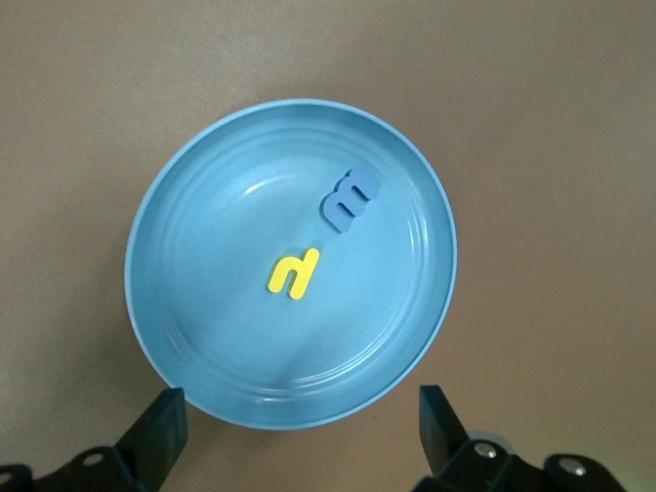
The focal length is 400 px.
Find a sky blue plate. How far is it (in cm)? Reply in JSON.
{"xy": [154, 308], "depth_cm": 21.6}
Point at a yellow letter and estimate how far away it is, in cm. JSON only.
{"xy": [299, 271], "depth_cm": 24.1}
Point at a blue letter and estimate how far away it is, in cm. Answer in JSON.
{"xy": [347, 198], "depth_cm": 24.3}
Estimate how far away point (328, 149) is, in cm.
23.7
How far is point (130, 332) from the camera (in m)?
0.230
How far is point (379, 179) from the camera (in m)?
0.249
